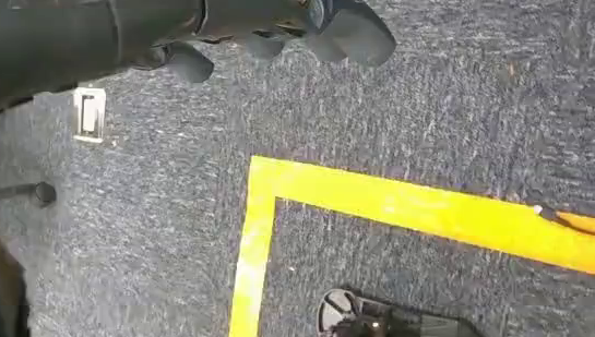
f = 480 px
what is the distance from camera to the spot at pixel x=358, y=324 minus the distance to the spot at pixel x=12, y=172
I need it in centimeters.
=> -64.8 cm
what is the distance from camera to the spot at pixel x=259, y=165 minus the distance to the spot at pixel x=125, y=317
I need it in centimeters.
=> -21.1 cm
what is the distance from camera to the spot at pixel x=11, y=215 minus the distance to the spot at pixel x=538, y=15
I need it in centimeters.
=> 73.1 cm
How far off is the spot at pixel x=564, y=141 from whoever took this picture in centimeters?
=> 53.6 cm
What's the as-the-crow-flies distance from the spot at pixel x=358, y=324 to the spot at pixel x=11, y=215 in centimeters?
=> 111.1 cm
